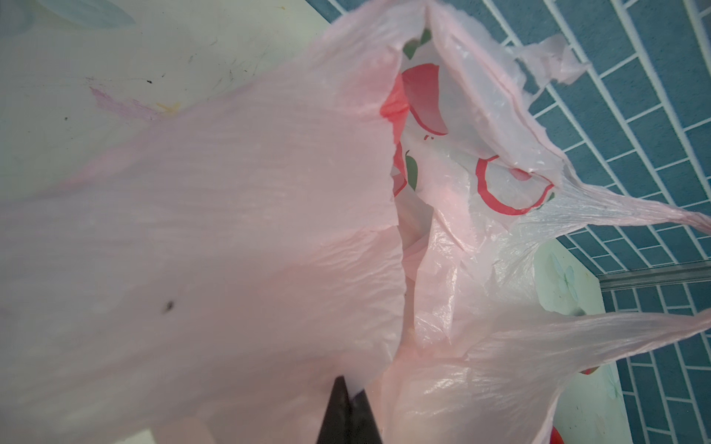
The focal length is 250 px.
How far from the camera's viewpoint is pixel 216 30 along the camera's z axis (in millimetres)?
246

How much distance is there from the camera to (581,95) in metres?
0.36

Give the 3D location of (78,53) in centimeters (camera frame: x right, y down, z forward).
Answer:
(-19.4, -12.6, 18.0)

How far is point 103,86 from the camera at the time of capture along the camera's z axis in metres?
0.18

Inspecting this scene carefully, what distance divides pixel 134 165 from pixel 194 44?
0.422ft

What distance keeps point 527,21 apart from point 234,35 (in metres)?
0.35

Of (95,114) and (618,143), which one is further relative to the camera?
(618,143)

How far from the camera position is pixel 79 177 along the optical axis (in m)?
0.16

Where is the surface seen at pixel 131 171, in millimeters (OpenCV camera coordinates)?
(-153, -45, 176)

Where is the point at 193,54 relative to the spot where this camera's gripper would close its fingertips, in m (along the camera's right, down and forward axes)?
(-0.139, -0.208, 0.133)

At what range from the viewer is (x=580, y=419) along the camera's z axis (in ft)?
1.45

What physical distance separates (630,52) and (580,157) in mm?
163

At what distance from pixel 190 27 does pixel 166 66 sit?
52mm

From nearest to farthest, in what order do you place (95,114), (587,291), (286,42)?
1. (95,114)
2. (286,42)
3. (587,291)

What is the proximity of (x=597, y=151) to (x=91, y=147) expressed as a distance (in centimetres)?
65.1

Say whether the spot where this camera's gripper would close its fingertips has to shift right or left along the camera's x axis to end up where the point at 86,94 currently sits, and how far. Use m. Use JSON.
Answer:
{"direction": "left", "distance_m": 0.184}

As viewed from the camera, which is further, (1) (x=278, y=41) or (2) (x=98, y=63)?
(1) (x=278, y=41)

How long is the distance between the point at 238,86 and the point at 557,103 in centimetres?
44.7

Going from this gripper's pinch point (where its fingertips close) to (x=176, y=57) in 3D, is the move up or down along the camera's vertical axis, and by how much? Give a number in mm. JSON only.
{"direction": "up", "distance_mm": 199}

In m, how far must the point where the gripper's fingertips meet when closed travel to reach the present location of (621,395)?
0.85

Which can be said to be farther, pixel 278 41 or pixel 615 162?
pixel 615 162

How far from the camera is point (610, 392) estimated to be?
544mm

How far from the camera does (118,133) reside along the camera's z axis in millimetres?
181

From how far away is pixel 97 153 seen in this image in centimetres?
17.1

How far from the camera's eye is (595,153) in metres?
0.42

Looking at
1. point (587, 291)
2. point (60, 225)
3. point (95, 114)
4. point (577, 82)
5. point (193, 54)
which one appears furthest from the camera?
point (587, 291)

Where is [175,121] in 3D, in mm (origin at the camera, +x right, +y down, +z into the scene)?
(-140, -90, 202)
